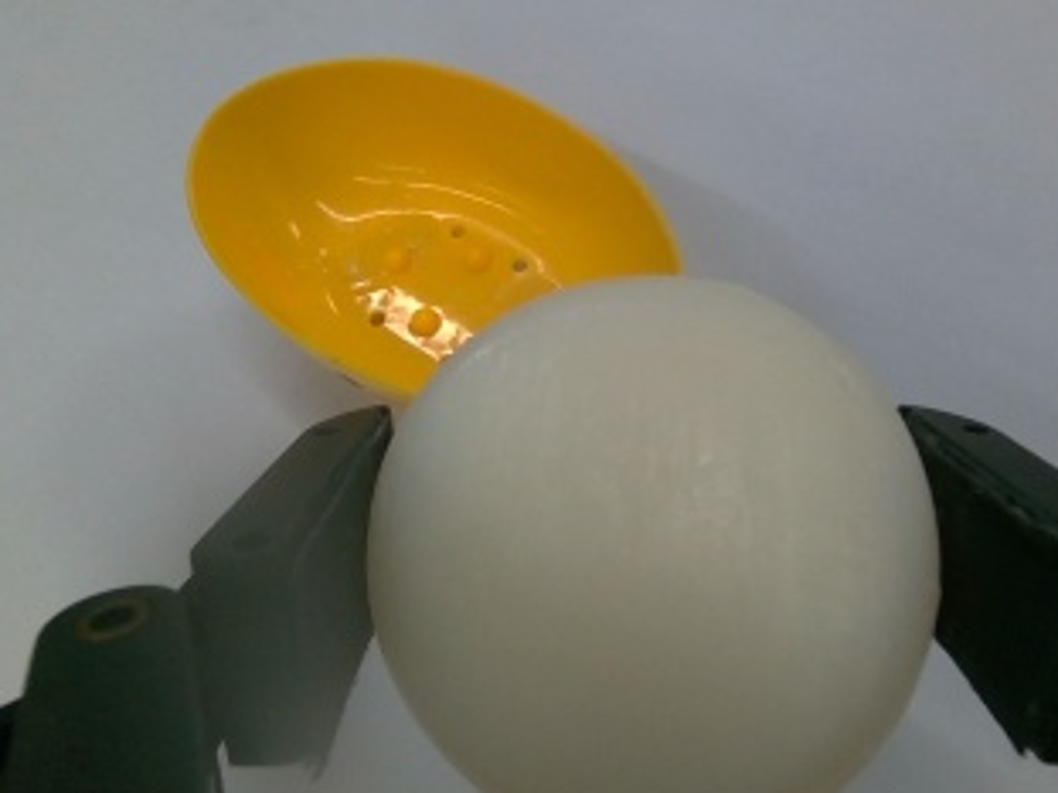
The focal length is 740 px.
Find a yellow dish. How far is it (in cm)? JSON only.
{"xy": [406, 202], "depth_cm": 19.4}
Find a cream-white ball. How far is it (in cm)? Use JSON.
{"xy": [654, 542], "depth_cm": 7.1}
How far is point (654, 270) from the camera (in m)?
0.167
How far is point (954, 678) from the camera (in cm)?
16.3
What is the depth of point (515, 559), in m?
0.073
